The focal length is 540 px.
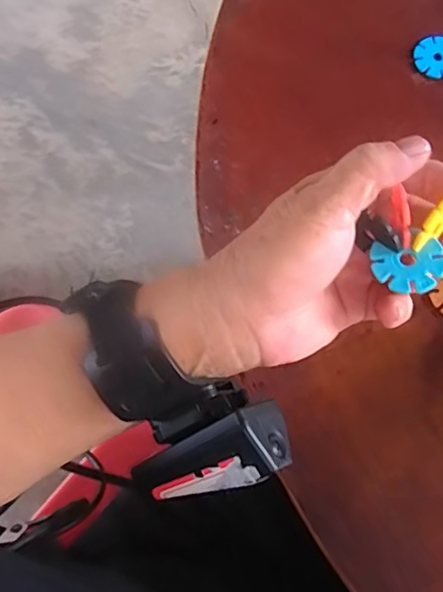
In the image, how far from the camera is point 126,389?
0.228 m

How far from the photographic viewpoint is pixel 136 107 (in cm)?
94.9

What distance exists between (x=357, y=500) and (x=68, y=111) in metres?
0.851

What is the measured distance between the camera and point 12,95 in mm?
961

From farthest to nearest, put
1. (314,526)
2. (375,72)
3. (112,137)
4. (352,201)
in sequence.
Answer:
(112,137) > (375,72) > (314,526) > (352,201)

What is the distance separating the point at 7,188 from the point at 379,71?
0.745 metres

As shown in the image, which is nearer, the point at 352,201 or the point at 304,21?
the point at 352,201

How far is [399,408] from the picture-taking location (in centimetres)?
31.7

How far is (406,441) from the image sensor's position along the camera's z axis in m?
0.312

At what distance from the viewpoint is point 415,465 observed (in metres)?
0.309

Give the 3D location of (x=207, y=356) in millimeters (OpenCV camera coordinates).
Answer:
(-5, 25, 232)

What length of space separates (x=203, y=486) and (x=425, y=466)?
0.458 ft

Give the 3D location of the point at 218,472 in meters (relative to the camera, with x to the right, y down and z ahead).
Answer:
(-0.001, 0.074, 0.239)

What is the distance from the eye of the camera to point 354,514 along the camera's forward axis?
0.304 m

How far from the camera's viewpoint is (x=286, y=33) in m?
0.370

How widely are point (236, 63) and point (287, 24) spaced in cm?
4.9

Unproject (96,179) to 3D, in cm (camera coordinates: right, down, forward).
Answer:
(-21.3, -20.1, 93.7)

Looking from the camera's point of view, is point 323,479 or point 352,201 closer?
point 352,201

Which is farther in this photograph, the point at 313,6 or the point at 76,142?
the point at 76,142

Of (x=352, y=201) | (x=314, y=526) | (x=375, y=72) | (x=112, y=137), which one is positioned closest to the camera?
(x=352, y=201)

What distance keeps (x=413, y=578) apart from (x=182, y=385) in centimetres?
17.8

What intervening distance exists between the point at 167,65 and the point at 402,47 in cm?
68.9

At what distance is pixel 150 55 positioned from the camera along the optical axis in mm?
968
